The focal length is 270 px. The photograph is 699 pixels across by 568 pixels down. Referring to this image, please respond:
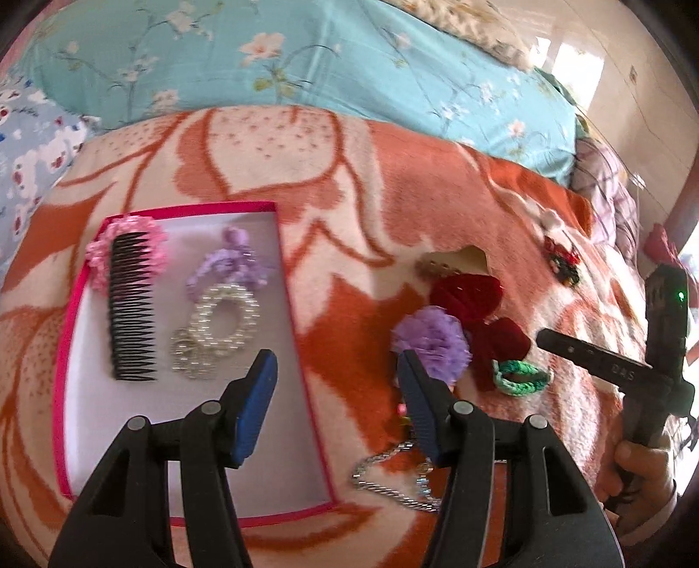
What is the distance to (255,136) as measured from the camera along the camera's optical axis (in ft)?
1.116

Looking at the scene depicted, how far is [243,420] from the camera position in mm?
71

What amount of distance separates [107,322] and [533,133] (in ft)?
2.892

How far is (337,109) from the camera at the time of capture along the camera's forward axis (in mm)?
391

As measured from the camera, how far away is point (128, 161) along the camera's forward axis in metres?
0.277

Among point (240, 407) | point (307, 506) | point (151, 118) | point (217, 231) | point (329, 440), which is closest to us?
point (240, 407)

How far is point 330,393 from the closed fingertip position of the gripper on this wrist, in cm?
9.2

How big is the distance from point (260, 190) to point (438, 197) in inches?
10.49

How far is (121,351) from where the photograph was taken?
16.7cm

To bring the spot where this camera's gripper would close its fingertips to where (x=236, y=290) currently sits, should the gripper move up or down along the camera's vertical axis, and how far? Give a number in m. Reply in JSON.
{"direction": "up", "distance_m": 0.031}

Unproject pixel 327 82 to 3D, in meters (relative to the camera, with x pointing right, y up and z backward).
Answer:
(-0.014, 0.330, -0.348)

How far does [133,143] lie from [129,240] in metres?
0.243

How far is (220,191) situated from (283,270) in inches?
6.25

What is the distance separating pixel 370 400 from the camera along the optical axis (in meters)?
0.213

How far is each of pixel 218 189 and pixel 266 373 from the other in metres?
0.281

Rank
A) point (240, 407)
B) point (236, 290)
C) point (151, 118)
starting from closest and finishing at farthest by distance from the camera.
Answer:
point (240, 407) < point (236, 290) < point (151, 118)

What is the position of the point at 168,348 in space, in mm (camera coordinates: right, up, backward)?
(-138, -51, -187)

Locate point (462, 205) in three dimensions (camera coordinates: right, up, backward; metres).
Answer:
(0.202, 0.129, -0.384)

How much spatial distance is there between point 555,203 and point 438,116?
38.2cm

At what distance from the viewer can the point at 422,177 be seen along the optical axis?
406mm

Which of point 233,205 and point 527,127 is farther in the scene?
point 527,127

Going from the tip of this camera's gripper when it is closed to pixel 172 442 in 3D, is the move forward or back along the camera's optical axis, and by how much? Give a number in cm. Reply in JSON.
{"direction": "back", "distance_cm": 7.0}

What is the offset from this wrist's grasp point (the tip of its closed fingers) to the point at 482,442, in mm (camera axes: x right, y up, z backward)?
(40, -8, 74)

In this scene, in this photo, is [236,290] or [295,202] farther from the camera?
[295,202]

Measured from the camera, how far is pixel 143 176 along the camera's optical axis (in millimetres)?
277

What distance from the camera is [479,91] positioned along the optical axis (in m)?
0.396

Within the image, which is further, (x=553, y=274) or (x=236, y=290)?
(x=553, y=274)
